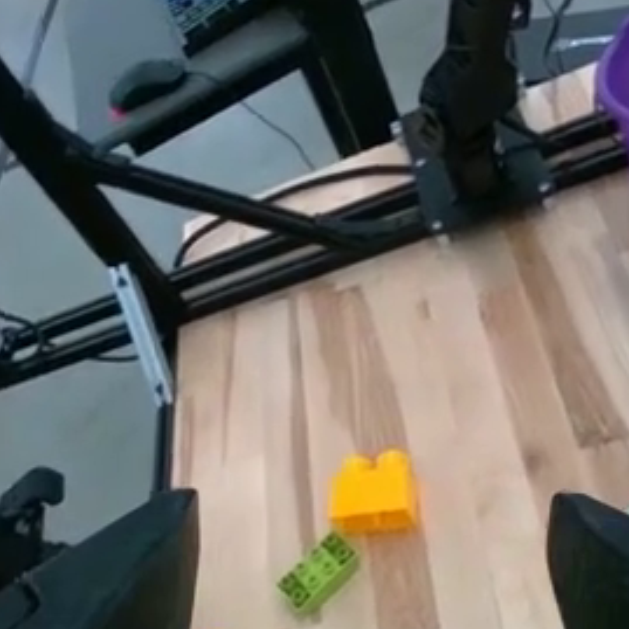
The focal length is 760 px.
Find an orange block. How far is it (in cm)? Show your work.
Location: (375, 492)
Endpoints: (329, 496), (416, 489)
Size in pixels = √((416 - 329)² + (496 - 489)²) = 87 px
Real size ≈ 7.0 cm
Distance = focal length · real size / size in pixels = 760 · 7.0 / 87 = 61.1 cm
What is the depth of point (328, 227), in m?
0.780
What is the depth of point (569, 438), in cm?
59.4
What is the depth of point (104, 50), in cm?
122.2
